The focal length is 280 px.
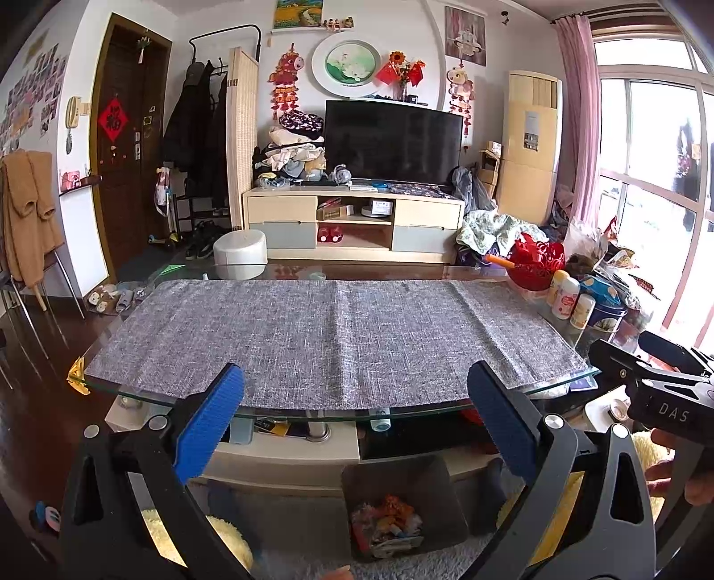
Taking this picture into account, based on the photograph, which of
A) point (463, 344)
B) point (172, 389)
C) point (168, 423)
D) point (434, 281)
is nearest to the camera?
point (168, 423)

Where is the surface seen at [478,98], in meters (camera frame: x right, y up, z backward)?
(1.040, 1.625, -1.794)

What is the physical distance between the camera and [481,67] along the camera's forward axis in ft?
5.403

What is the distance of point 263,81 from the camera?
1.652 meters

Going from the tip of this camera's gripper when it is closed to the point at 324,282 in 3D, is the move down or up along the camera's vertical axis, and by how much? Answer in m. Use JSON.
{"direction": "up", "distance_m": 0.046}

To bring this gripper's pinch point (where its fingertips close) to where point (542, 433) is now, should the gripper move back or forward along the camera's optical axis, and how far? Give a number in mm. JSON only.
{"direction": "back", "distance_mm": 69}

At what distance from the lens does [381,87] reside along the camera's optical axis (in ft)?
5.773

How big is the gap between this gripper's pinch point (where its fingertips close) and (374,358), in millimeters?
337

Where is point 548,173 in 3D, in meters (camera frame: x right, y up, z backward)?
(1.447, 0.861, -1.588)

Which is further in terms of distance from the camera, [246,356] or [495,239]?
[495,239]

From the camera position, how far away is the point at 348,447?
0.453 meters

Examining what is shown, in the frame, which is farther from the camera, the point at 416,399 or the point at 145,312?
the point at 145,312

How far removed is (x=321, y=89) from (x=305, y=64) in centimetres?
27.6

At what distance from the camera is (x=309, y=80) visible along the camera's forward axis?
5.585ft

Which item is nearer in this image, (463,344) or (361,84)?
(463,344)

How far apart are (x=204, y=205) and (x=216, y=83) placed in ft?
3.500

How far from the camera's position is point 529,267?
2.196 ft

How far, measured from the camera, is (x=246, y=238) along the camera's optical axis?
4.928 feet

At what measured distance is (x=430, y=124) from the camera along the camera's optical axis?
183.2 centimetres

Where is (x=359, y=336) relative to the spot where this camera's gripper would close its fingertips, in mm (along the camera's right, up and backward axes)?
(3, -56, -375)

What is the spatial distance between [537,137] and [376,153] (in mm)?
1289

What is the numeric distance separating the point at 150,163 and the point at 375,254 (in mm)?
2159

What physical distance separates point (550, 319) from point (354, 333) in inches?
19.77

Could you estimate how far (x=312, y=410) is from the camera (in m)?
0.348

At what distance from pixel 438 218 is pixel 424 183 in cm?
44.4

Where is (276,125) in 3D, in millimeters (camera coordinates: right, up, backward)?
(-642, 1268, -1816)

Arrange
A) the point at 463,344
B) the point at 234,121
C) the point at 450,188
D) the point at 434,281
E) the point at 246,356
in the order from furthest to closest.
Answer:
the point at 450,188 → the point at 234,121 → the point at 434,281 → the point at 463,344 → the point at 246,356
